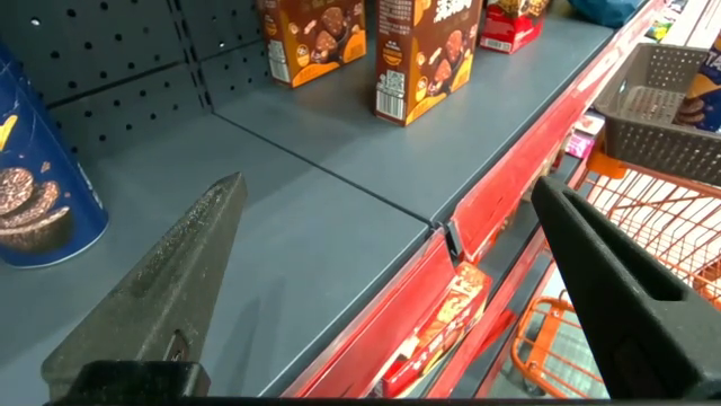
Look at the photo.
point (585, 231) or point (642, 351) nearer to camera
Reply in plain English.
Point (642, 351) is in front.
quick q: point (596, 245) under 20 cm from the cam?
Yes
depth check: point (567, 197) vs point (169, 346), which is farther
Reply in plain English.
That would be point (567, 197).
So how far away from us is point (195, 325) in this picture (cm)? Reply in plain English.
8.8 cm, roughly.
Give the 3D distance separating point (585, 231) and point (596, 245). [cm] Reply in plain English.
Around 0.5 cm, point to point.
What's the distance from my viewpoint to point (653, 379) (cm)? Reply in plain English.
About 7.4 cm.
